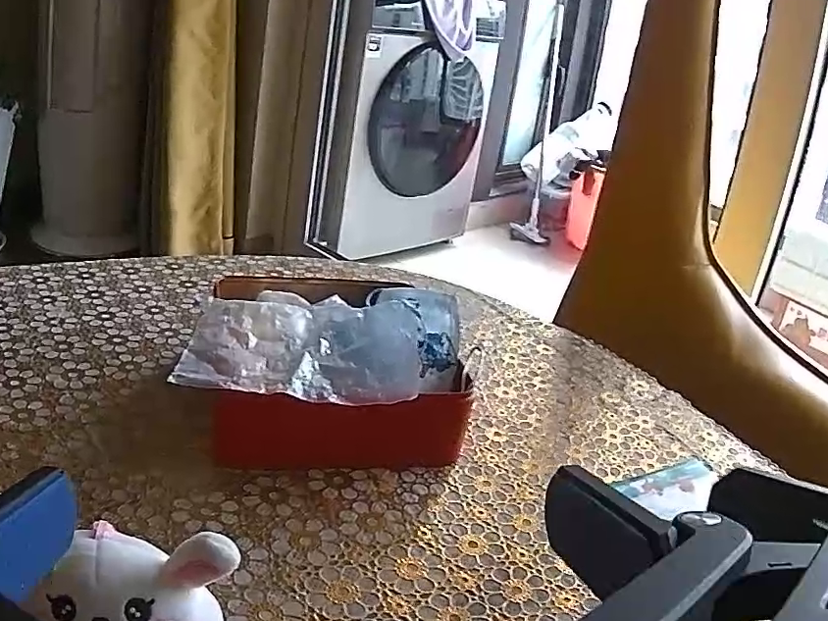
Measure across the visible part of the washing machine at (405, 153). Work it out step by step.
Actual size: about 68.6 cm
Edges: (390, 252), (426, 18)
Apparent size = sqrt((426 - 390)^2 + (252 - 18)^2) = 237 px
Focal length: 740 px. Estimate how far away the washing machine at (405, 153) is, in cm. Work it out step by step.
Distance from the camera = focal length * actual size / apparent size = 740 * 68.6 / 237 = 214.2 cm
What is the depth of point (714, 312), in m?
0.837
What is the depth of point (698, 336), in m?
0.839
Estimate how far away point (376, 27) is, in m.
1.773
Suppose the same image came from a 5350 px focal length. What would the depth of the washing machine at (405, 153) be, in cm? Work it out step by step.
Distance from the camera = focal length * actual size / apparent size = 5350 * 68.6 / 237 = 1548.6 cm
